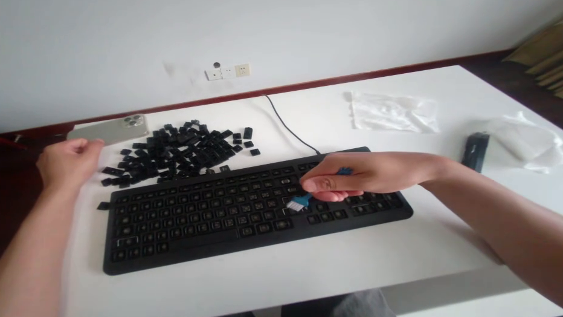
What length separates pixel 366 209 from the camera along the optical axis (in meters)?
0.29

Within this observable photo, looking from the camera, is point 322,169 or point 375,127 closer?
point 322,169

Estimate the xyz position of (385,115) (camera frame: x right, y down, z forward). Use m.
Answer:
(0.198, -0.111, 0.398)

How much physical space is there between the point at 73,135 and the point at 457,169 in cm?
60.7

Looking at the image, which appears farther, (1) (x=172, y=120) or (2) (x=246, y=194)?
(1) (x=172, y=120)

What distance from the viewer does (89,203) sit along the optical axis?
26.7 centimetres

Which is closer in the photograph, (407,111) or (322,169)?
(322,169)

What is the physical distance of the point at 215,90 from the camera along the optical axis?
1.10m

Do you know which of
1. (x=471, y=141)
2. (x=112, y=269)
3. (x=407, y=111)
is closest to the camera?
(x=112, y=269)

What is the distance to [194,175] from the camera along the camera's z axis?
300 mm

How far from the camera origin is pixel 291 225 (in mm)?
264

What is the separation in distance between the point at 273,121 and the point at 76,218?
0.40 meters

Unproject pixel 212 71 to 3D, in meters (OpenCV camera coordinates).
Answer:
(-0.406, -0.670, 1.028)

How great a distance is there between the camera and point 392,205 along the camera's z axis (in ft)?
0.97

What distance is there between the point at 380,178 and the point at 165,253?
29.3cm

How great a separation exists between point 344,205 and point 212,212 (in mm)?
190

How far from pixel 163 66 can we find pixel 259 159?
1.09m

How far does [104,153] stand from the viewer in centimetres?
30.9

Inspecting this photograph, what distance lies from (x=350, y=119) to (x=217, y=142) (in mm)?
267

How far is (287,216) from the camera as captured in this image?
0.885 feet

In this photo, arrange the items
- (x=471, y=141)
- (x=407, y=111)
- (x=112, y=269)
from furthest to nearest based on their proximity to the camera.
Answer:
(x=407, y=111) > (x=471, y=141) > (x=112, y=269)

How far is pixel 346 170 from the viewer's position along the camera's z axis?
0.709 ft

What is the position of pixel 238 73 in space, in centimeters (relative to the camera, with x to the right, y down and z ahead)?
(-25.8, -66.8, 107.8)
